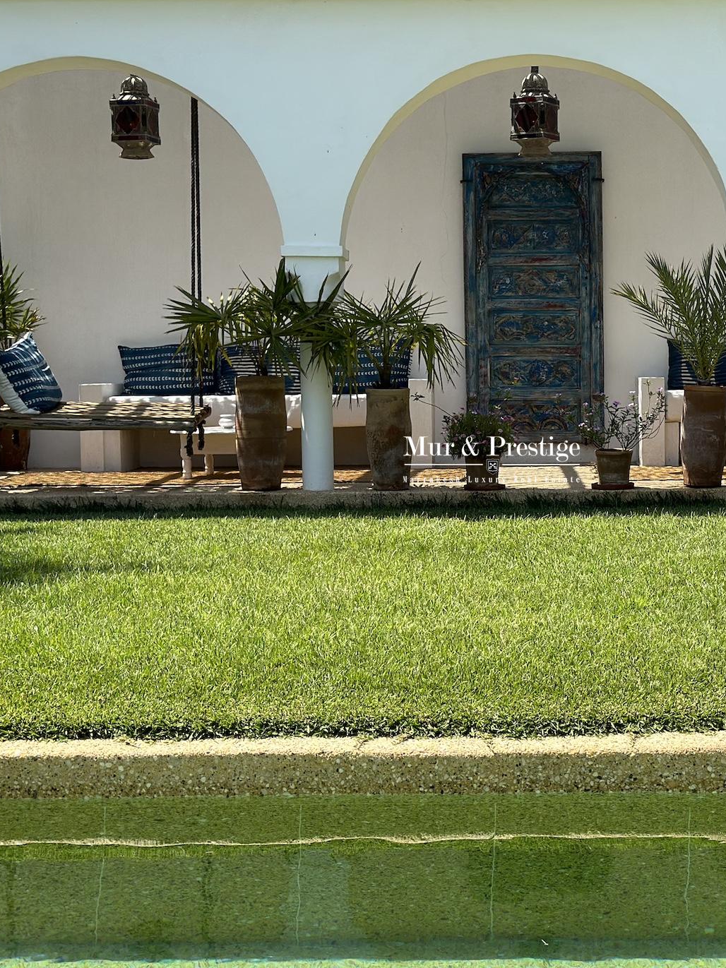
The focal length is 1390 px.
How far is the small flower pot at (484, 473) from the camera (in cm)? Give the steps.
Opposite edges: (464, 485), (505, 485)
True size ~ 27.4 cm
Apparent size = 505 - 464 = 41 px
Depth = focal length * true size / apparent size = 1390 * 27.4 / 41 = 928.9 cm
